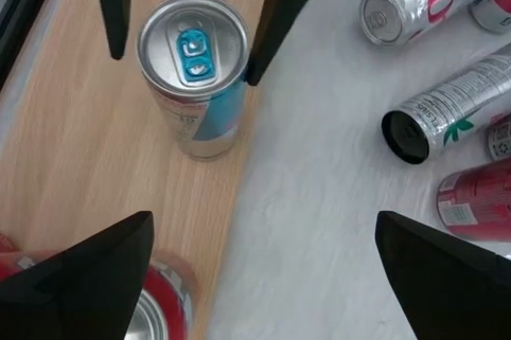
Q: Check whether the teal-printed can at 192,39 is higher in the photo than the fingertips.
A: Yes
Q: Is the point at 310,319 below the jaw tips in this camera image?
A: Yes
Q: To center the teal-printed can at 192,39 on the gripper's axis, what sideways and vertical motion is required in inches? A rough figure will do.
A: 1 left, then 2 up
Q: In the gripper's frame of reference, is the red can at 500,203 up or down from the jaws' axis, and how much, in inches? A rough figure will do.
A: 2 down
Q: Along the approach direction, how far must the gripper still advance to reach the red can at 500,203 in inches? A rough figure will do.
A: 5
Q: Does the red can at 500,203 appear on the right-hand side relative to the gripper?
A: Yes
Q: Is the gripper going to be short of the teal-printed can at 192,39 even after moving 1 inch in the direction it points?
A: Yes
